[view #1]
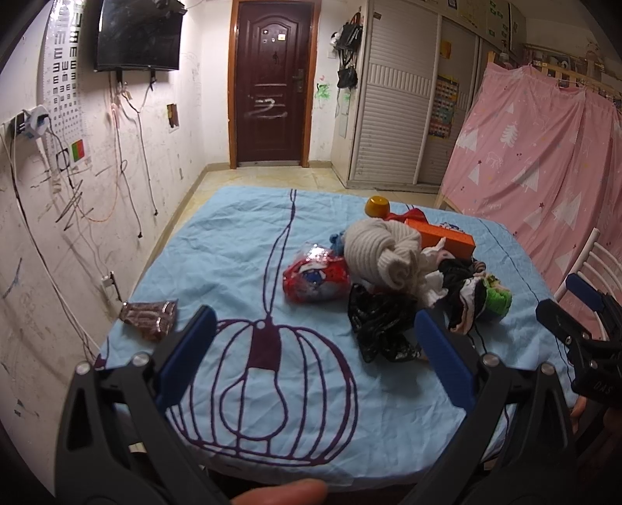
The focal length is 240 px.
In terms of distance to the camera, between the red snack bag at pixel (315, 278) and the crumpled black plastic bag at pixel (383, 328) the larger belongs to the red snack bag.
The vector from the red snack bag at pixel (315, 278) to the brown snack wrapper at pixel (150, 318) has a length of 6.1 inches.
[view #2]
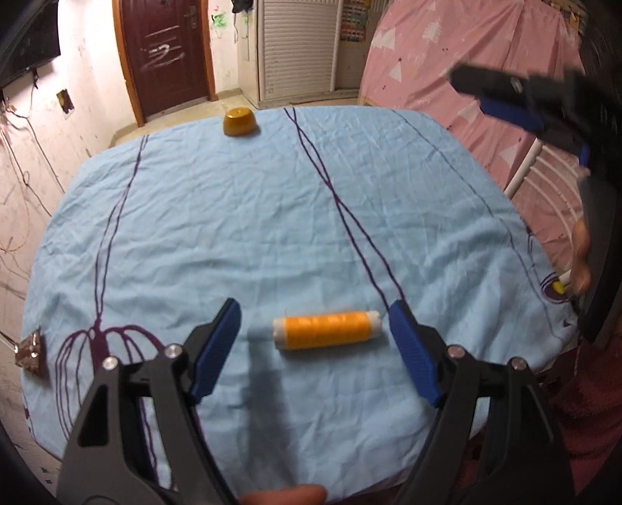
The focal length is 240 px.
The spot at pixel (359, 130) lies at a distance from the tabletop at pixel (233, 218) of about 7.6 inches.
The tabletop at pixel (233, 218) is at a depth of 6.9 inches.
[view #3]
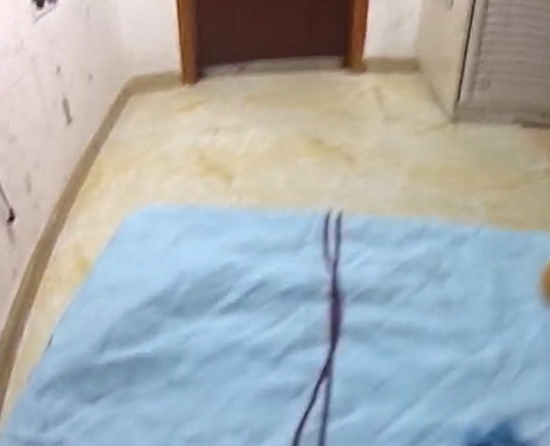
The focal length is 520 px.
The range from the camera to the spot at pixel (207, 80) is 102.1 inches.
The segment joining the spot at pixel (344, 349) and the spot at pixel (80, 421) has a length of 5.0 inches.
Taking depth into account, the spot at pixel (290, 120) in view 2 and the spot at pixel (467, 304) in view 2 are 10.8 inches apart.
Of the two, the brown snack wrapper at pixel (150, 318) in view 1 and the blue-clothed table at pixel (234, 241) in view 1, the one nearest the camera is the brown snack wrapper.
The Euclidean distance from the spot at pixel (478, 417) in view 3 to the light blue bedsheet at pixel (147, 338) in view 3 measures 6.2 inches.
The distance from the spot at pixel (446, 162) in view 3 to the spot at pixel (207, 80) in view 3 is 52.7 inches.
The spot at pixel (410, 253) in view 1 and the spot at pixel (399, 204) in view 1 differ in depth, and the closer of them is the spot at pixel (410, 253) in view 1.
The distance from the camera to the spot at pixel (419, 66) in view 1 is 61.6 inches.
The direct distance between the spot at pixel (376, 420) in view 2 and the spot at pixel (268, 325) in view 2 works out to 3.2 inches.
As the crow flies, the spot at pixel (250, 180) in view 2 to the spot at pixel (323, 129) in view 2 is 4.8 inches.
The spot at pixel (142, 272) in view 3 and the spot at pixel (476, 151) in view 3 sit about 71.8 inches from each other.
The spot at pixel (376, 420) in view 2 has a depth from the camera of 3.9 inches.
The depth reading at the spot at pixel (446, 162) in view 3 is 71.5 inches.
